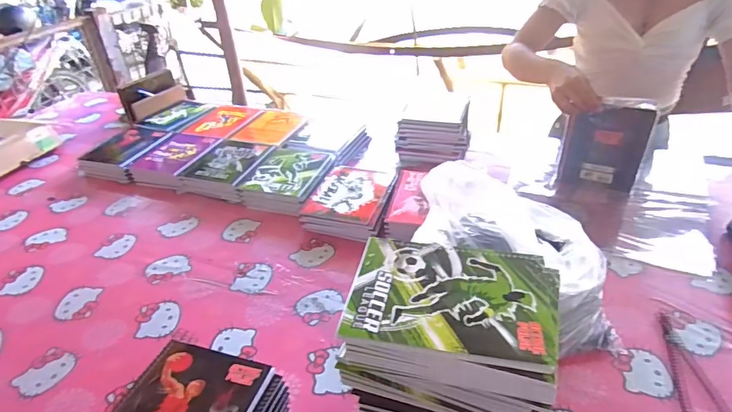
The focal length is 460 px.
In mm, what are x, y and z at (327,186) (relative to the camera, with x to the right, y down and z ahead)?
(-86, -42, 1010)

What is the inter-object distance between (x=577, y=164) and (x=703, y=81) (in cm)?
70.8

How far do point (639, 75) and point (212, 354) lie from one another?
1142 millimetres

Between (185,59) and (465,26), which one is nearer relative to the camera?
(465,26)

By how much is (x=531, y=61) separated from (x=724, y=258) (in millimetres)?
556

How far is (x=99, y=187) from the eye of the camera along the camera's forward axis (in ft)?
3.721

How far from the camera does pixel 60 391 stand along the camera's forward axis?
2.181 feet

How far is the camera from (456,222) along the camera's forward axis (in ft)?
2.190

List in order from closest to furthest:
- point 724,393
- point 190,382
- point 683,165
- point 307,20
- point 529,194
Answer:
point 190,382 < point 724,393 < point 529,194 < point 683,165 < point 307,20

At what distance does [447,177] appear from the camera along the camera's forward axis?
2.416 feet

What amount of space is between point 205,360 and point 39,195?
855 millimetres

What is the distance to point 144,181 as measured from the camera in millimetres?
1132

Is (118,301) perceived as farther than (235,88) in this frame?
No

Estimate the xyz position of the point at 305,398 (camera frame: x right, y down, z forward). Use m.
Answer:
(-0.084, 0.268, 0.633)

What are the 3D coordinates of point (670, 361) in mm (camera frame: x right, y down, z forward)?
(434, 221, 649)

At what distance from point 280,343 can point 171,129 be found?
0.858 metres

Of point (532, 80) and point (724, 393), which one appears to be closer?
point (724, 393)

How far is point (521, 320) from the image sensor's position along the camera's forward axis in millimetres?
436

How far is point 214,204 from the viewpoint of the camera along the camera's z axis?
1.045 metres

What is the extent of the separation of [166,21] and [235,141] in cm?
137.2

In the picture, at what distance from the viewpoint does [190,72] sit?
92.07 inches

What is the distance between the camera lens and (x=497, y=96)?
1.815 meters

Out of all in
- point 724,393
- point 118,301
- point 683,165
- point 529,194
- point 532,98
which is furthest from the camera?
point 532,98
